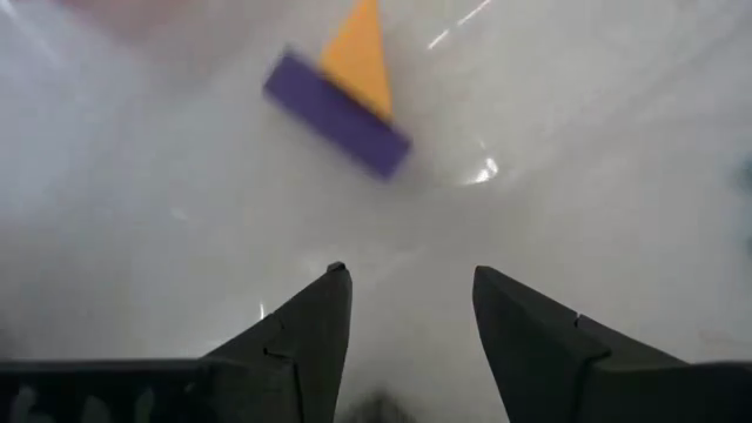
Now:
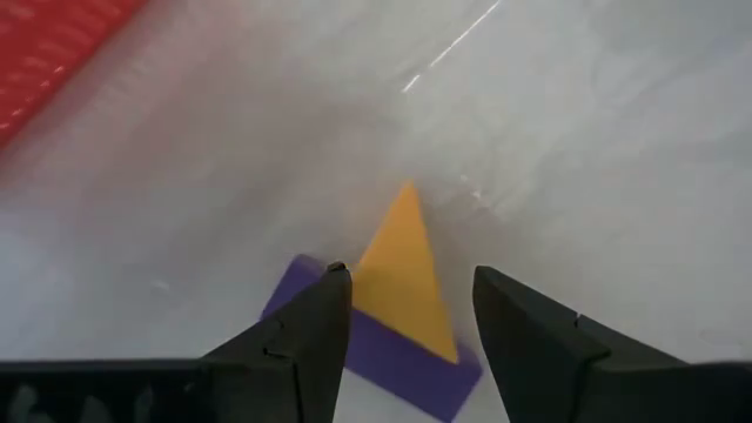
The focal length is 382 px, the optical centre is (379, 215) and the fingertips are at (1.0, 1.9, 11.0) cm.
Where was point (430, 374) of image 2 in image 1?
[372, 137]
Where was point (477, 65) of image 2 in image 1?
out of view
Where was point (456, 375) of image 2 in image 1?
[390, 140]
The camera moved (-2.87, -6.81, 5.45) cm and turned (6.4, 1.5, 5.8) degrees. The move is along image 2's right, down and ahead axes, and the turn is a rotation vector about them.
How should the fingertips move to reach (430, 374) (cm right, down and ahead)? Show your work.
Match in image 1: (372, 137)
Lens distortion: small
Without the rotation = (372, 137) rotated by (-6.4, -1.5, -5.8) degrees = (357, 182)
Parallax in y = 182 - 374 = -192 px
Pixels from centre = 182 - 215 = -33 px
Depth = (focal length * move down - pixels from centre * move ahead) / parallax = (382 * (-6.81) - (-33) * 5.45) / (-192) = (-2601.42 - (-179.85)) / (-192) = -2421.57 / (-192) = 12.6 cm
Right of the camera = (x - centre x) * depth / focal length = (430 - 379) * 12.6 / 382 = 1.7 cm
Down from the camera = (y - centre y) * depth / focal length = (374 - 215) * 12.6 / 382 = 5.2 cm
Offset = (right, down, depth) - fingertips = (1.7, 5.2, 12.6) - (1.0, 1.9, 11.0) = (0.7, 3.3, 1.6) cm
Between the fingers? no
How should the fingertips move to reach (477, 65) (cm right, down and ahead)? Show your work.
Match in image 1: out of view, so can't triangulate
Estimated depth: about 14.0 cm
Right of the camera = (x - centre x) * depth / focal length = (477 - 379) * 14.0 / 382 = 3.6 cm
Down from the camera = (y - centre y) * depth / focal length = (65 - 215) * 14.0 / 382 = -5.5 cm
Offset = (right, down, depth) - fingertips = (3.6, -5.5, 14.0) - (1.0, 1.9, 11.0) = (2.6, -7.4, 3.0) cm
Between the fingers? no
